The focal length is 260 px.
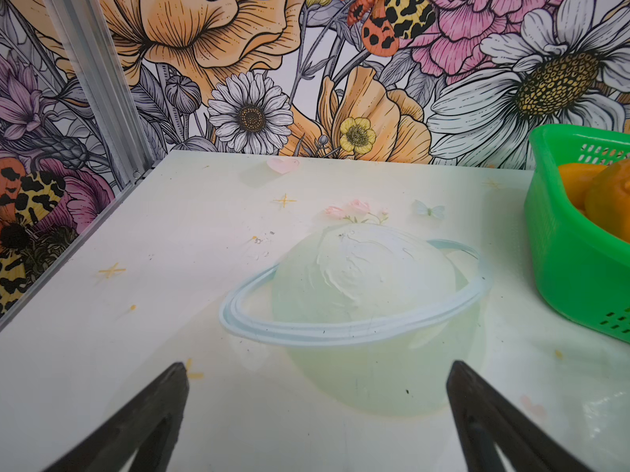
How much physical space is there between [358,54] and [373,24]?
0.113ft

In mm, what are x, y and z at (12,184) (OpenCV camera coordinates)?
(-285, -46, 256)

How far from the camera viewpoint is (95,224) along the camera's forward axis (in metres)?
0.325

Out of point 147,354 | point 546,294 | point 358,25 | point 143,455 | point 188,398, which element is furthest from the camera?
point 358,25

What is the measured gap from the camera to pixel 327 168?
16.42 inches

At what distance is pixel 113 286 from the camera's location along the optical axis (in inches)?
9.81

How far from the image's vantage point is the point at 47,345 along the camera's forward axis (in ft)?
0.681

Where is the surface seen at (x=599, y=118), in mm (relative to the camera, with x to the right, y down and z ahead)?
(442, -171, 394)

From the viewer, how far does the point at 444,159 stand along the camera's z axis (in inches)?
17.36

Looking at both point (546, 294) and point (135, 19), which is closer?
point (546, 294)

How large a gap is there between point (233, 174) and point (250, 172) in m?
0.025

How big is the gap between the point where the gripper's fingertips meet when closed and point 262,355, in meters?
0.122

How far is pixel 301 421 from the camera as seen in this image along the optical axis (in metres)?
0.176

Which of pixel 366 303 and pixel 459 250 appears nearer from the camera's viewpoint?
pixel 366 303

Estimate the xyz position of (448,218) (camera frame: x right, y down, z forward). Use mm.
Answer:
(172, -21, 336)

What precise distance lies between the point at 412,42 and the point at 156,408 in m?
0.422

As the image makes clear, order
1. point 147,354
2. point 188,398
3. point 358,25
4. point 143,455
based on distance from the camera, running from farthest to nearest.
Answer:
1. point 358,25
2. point 147,354
3. point 188,398
4. point 143,455

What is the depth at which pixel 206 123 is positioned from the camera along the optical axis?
41.2 cm

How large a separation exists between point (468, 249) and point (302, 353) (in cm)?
21.6

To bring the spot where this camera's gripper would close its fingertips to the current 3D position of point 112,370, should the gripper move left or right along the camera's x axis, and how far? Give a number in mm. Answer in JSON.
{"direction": "left", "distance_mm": 146}

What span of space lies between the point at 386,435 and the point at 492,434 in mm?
119

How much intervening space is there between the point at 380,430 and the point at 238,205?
0.266 m

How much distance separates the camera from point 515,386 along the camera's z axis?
0.196 meters

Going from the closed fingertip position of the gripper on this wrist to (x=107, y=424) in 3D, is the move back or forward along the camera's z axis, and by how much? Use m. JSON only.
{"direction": "back", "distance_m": 0.026}

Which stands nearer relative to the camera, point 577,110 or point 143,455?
point 143,455

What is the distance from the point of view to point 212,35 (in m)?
0.339

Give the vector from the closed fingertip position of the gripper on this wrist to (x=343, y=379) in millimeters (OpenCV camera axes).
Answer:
(18, 50, 98)
